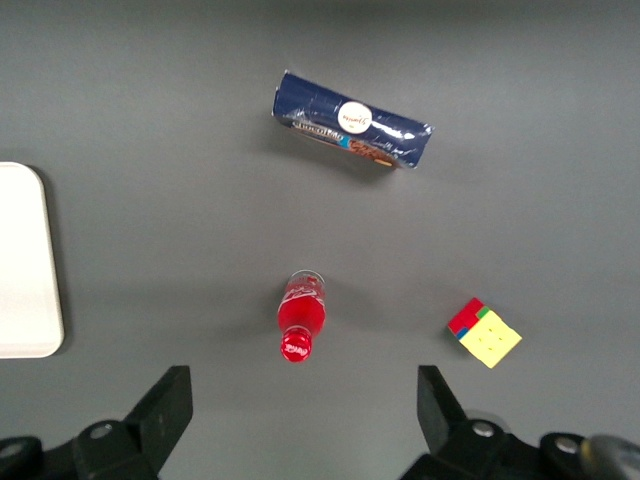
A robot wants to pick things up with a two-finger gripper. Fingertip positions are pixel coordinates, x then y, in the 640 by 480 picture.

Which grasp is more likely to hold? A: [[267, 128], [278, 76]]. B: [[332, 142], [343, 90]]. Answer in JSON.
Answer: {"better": "B", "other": "off_balance"}

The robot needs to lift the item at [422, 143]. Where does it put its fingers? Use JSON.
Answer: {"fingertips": [[341, 148], [360, 94]]}

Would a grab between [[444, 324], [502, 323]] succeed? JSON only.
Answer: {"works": false, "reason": "finger_hits_object"}

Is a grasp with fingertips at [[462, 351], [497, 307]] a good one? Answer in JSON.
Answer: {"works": true}

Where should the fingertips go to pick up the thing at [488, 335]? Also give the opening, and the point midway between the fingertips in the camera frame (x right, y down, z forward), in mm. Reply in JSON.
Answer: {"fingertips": [[459, 348], [501, 311]], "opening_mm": 74, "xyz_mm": [208, 120, 512]}

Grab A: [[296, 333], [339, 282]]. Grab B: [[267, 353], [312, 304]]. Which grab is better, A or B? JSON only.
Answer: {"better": "B", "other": "finger_hits_object"}

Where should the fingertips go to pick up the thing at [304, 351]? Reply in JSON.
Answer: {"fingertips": [[273, 325], [323, 332]]}

